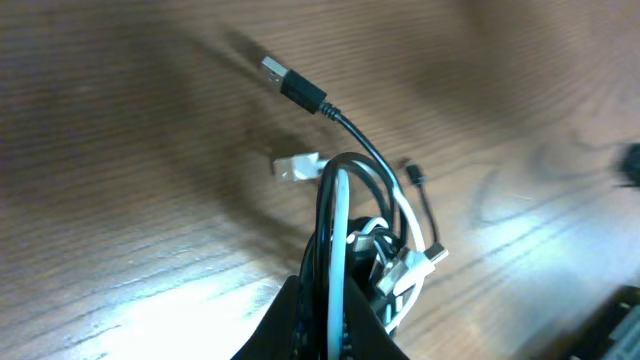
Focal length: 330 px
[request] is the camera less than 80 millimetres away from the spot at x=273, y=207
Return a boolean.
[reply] false
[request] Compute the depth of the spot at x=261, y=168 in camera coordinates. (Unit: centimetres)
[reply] Depth: 19.0 centimetres.
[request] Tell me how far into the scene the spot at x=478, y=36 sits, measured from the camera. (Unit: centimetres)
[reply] Depth: 27.5 centimetres.
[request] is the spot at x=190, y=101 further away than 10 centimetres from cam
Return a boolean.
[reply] true
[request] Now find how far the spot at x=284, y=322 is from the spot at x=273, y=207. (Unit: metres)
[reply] approx 0.128 metres
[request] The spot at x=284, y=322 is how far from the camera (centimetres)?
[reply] About 6.6 centimetres from the camera.
